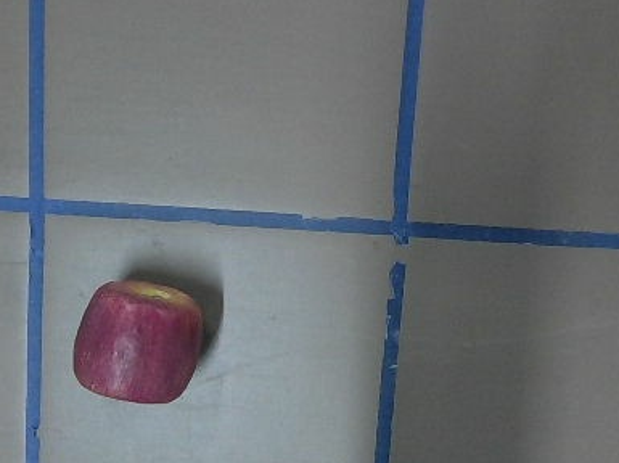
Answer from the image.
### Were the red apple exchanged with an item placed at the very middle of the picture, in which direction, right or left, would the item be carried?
Left

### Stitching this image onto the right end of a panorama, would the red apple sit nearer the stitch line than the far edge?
Yes

